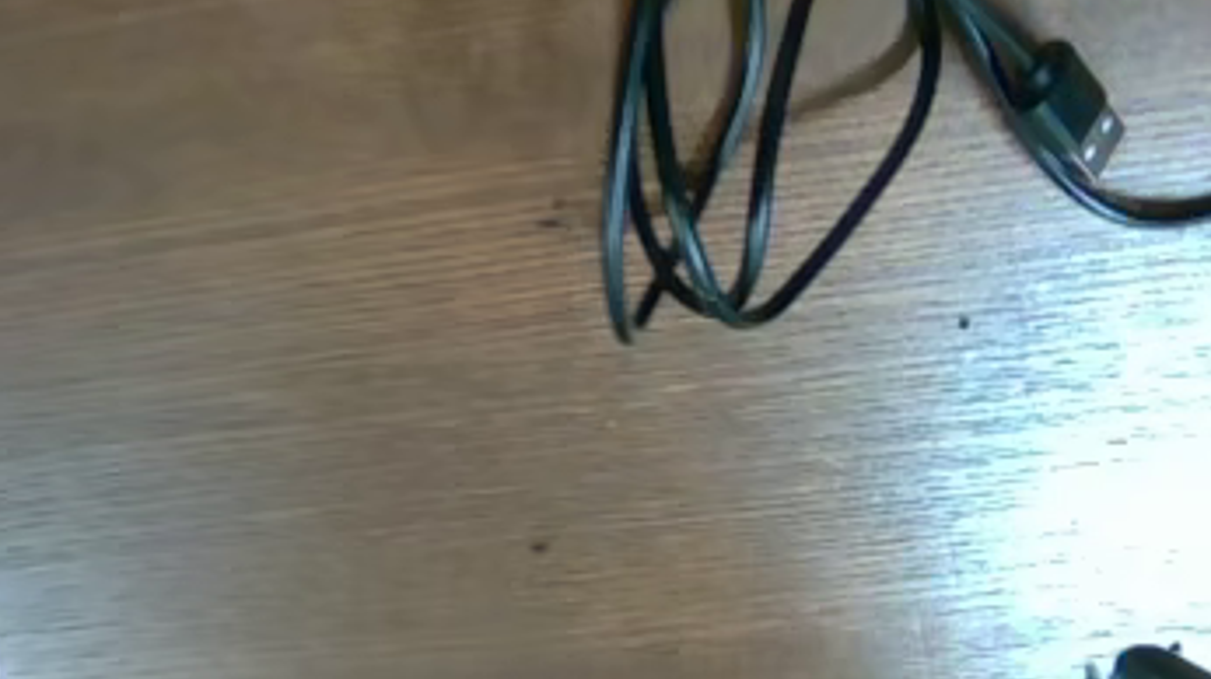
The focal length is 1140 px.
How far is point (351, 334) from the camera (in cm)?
23.2
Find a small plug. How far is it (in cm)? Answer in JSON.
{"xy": [1076, 127], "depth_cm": 20.2}
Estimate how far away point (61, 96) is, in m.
0.217
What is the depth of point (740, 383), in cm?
23.3
